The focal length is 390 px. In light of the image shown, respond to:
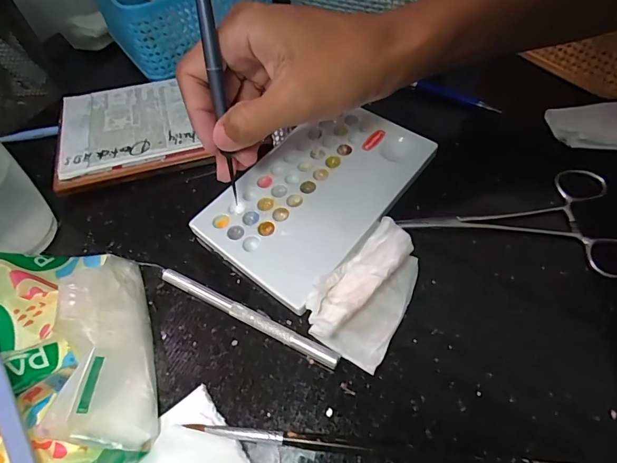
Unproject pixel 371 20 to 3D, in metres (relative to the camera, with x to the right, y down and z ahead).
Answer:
(0.033, -0.112, 0.206)

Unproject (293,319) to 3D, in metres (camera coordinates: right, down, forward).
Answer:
(-0.008, 0.050, 0.223)

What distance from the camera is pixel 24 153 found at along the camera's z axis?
31.0 cm

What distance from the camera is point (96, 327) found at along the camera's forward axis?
18.8 centimetres

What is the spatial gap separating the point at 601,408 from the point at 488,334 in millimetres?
58

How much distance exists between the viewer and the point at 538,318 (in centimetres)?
21.7

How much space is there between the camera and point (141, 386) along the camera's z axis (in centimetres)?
19.6

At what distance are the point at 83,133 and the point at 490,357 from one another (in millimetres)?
309

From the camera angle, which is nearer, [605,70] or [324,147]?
[324,147]

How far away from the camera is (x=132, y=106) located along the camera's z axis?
0.305 m

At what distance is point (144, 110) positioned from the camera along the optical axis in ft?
0.995

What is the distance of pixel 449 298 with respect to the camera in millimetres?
226

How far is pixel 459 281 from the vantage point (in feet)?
0.755

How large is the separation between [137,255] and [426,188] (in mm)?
256

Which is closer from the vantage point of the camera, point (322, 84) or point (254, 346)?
point (322, 84)

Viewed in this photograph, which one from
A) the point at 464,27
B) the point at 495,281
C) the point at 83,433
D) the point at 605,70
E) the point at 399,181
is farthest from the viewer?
the point at 605,70

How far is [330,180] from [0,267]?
0.195 metres

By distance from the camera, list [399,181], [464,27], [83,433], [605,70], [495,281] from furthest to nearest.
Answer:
[605,70]
[399,181]
[495,281]
[464,27]
[83,433]

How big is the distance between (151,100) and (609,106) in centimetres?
37.3

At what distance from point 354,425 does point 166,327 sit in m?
0.117

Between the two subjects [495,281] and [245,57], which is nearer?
[245,57]

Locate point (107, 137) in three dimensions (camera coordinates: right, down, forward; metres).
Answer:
(-0.147, -0.069, 0.287)

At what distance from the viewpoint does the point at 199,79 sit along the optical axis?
21.1 cm
